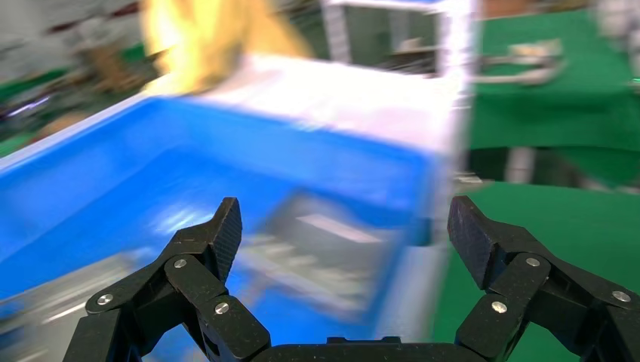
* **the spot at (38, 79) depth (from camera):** 3.3 m
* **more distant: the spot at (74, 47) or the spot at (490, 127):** the spot at (74, 47)
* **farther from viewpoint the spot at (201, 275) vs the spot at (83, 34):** the spot at (83, 34)
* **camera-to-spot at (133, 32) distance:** 3.7 m
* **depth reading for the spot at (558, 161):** 1.1 m
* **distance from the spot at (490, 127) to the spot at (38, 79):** 4.2 m
